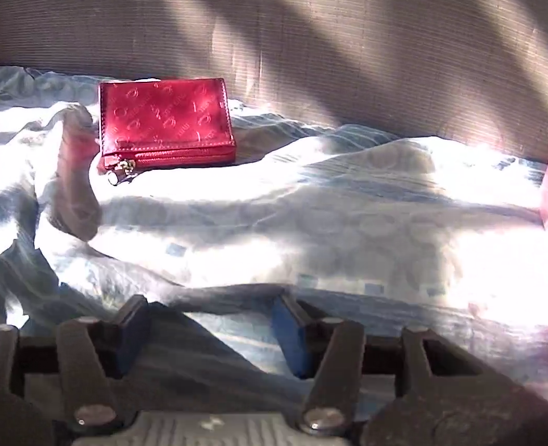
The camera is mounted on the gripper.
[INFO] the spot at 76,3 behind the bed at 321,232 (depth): 10.2 centimetres
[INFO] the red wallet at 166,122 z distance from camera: 24.5 centimetres
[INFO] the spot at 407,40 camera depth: 27.6 centimetres
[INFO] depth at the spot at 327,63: 30.2 centimetres
